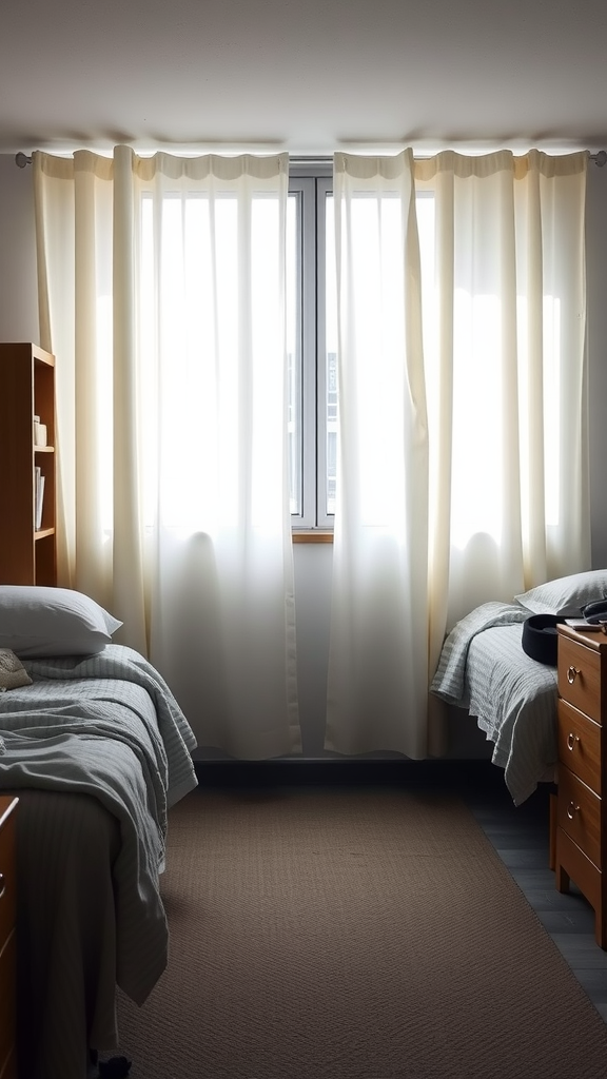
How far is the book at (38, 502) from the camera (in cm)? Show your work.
Edge pixels: (39, 466), (38, 530)
Actual size: about 23.0 cm
Size in pixels = sqrt((39 - 38)^2 + (530 - 466)^2) = 64 px
Focal length: about 930 px
Depth = focal length * actual size / size in pixels = 930 * 23.0 / 64 = 334.2 cm
